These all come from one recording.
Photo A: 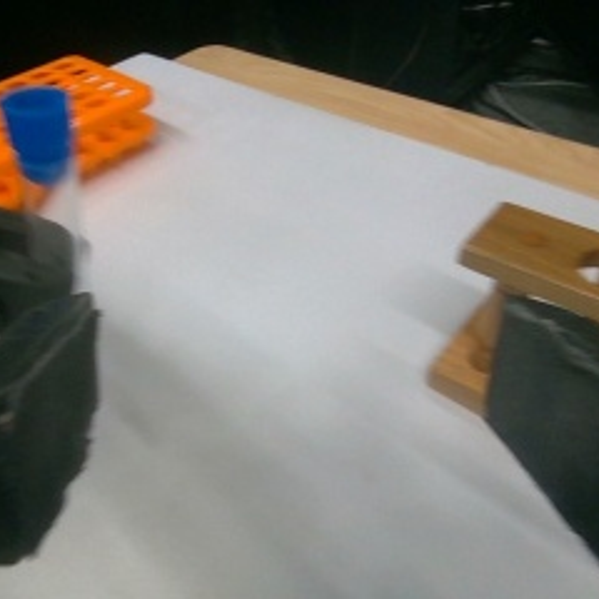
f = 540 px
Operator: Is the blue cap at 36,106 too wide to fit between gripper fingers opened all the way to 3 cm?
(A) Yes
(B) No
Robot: (B)
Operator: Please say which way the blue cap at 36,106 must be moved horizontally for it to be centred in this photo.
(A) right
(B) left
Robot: (A)
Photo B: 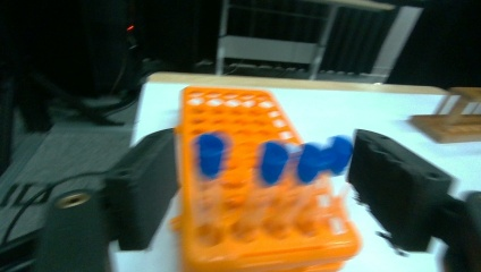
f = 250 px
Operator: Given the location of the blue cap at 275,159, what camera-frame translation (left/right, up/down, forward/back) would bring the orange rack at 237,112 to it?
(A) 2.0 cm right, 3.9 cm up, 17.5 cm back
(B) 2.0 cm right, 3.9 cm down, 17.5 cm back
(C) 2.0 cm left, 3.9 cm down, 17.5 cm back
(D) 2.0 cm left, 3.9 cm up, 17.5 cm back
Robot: (B)
